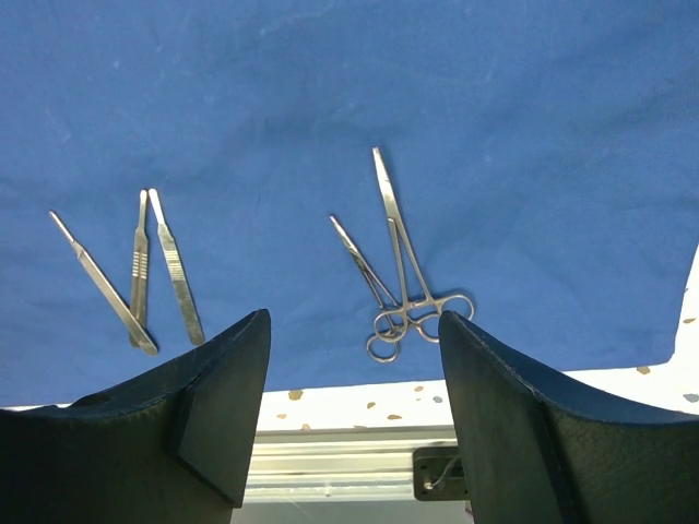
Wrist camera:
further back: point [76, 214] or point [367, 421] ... point [367, 421]
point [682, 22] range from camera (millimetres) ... 204
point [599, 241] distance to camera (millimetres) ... 267
